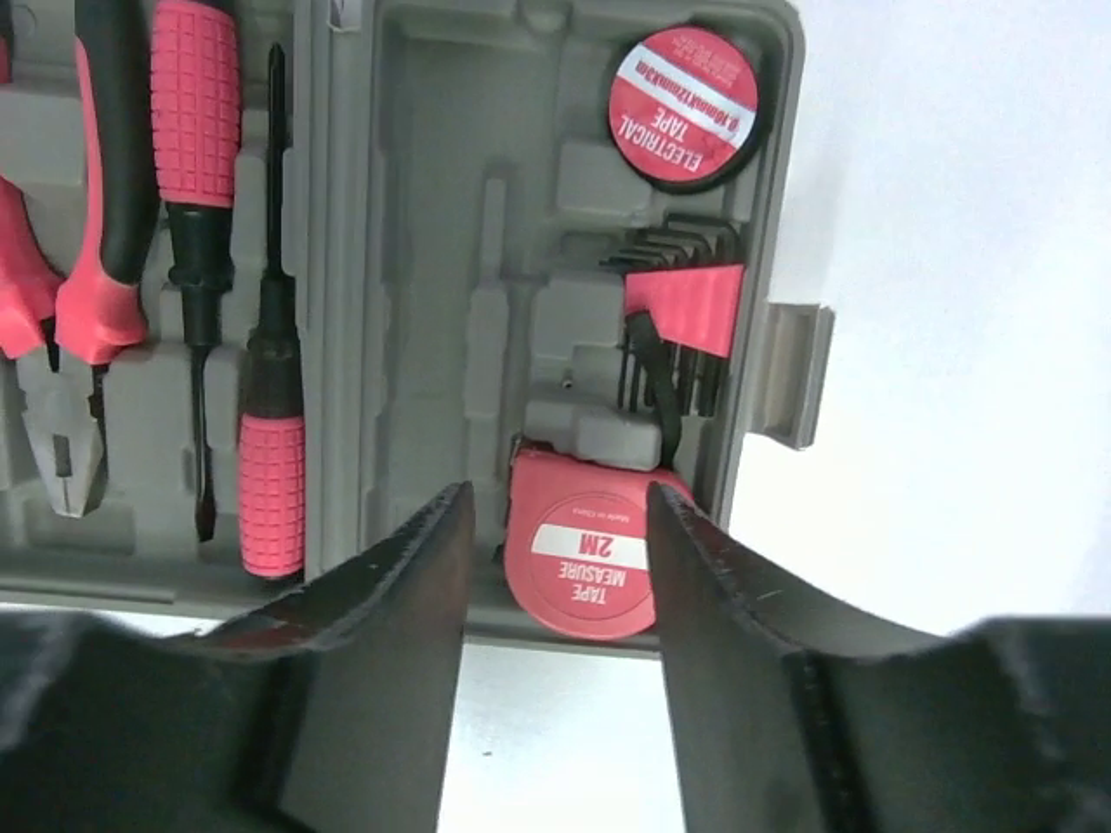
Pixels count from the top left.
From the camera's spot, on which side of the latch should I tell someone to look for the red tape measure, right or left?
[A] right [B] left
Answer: [B] left
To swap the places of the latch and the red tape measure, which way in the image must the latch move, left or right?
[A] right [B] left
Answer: [B] left
